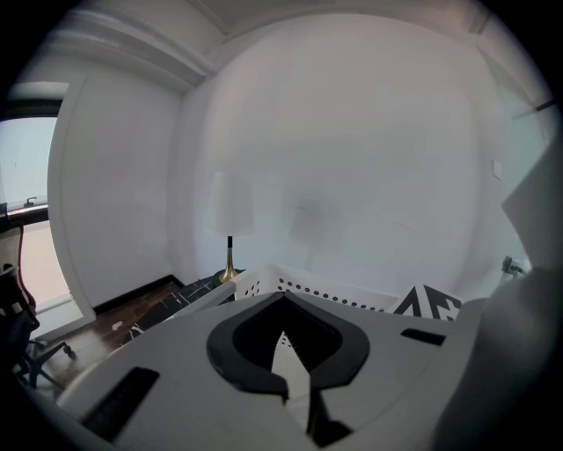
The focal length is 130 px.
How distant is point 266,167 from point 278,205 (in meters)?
0.19

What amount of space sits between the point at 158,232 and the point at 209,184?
82.0cm

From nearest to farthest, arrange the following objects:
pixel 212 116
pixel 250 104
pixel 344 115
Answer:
pixel 344 115 → pixel 250 104 → pixel 212 116

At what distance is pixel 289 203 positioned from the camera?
1.921ft

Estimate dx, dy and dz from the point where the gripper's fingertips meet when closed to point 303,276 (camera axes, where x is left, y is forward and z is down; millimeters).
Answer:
(-27, 97, 28)

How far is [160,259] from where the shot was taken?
1039 millimetres

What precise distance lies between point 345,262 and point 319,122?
2.022 feet

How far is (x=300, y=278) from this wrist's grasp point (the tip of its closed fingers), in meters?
0.11

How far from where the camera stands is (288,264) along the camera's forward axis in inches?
25.06

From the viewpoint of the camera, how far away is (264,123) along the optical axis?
56.2cm

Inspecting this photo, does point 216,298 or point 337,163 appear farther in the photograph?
point 337,163

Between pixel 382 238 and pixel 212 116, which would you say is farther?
pixel 212 116

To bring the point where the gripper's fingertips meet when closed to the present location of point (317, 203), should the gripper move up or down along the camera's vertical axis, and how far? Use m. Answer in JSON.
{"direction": "up", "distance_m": 0.149}

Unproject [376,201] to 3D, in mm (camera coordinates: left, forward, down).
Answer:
(-370, 452, -97)

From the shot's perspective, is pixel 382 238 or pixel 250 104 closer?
pixel 382 238

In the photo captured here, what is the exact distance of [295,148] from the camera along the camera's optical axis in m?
0.53

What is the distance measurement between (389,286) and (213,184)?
2.586 feet

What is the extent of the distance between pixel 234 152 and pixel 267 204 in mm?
356

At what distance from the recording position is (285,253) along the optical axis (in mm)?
633

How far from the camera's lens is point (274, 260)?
662 millimetres

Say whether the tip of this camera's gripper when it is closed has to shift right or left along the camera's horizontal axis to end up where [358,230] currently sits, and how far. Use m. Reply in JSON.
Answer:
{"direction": "right", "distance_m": 0.301}

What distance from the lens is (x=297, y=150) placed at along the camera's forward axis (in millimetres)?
532

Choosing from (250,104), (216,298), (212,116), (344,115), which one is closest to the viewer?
(216,298)

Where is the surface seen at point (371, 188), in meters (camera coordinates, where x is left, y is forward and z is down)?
(-0.348, 0.452, -0.144)

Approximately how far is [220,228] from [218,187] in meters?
0.11

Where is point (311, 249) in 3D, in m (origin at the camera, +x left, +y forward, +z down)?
(-0.132, 0.582, 0.107)

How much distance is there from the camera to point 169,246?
1.10 m
